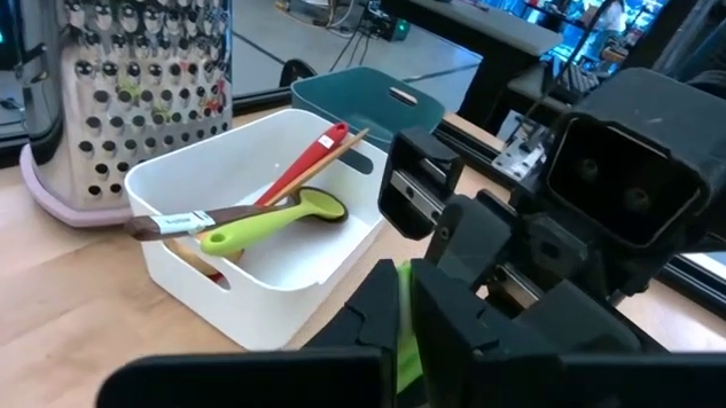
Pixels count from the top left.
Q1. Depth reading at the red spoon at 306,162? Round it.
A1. 13 inches

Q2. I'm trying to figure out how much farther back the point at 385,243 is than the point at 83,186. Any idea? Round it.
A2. 5 inches

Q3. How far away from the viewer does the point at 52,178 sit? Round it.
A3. 10 inches

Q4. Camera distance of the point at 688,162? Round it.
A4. 4 inches

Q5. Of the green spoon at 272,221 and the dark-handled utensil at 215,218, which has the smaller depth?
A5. the dark-handled utensil

